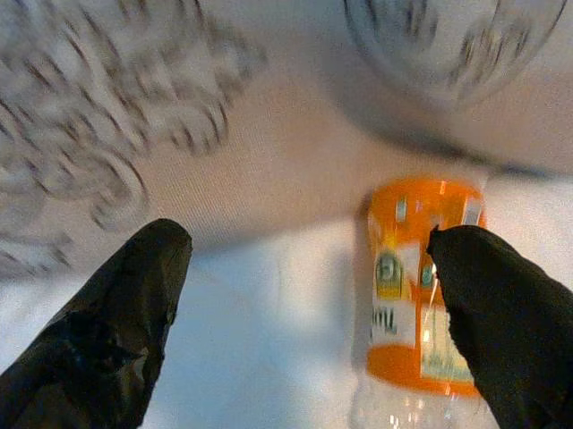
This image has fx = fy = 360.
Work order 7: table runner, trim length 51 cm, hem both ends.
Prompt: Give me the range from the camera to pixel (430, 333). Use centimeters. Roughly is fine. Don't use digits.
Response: Seventeen centimetres

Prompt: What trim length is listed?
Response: The listed trim length is 51 cm.

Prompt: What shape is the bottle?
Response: It is roughly cylindrical.

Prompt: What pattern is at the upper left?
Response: It is an ornate grey pattern of curling scrolls on a beige background.

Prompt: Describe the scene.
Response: Two dark gripper fingers reach in from the lower corners over a pale surface, with a bottle near the right one. Behind it is a beige area with ornate grey designs on the left, and a rounded, shiny object sits at the upper right. The picture is rather blurry.

